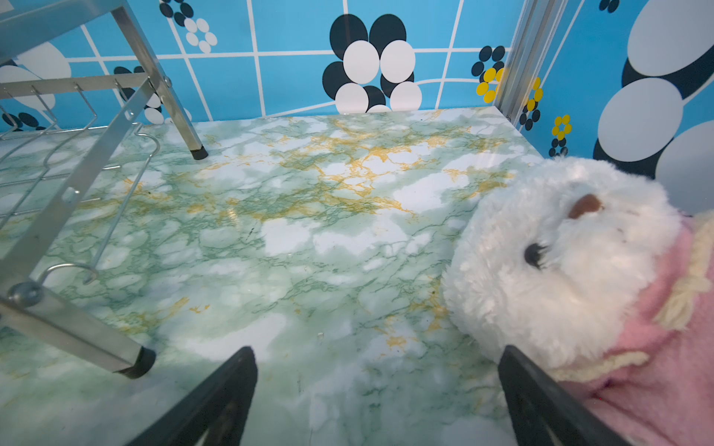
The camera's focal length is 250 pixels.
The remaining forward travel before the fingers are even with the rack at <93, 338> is 0.9 inches.
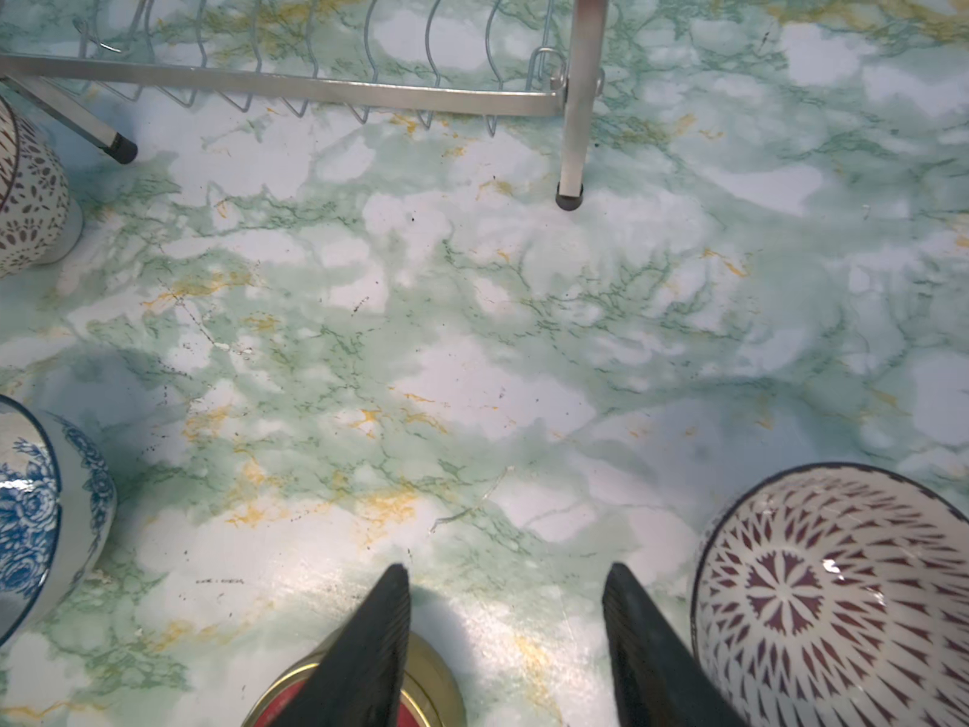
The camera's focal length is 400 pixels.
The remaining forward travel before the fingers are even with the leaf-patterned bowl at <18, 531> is 3.8 inches.
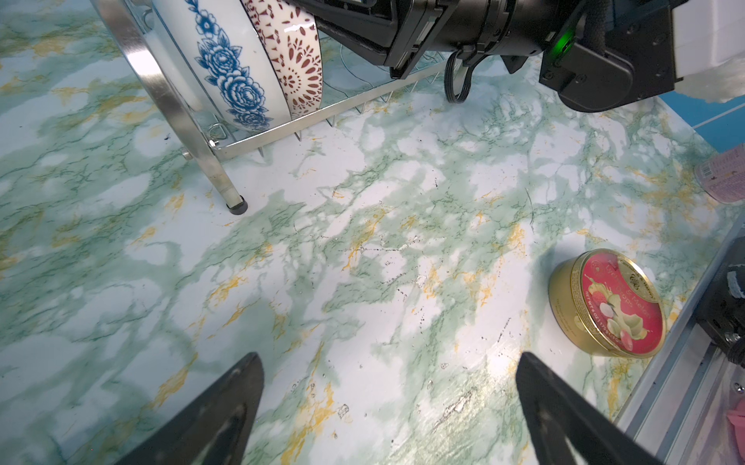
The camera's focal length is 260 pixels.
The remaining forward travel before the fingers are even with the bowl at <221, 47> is 4.6 inches.
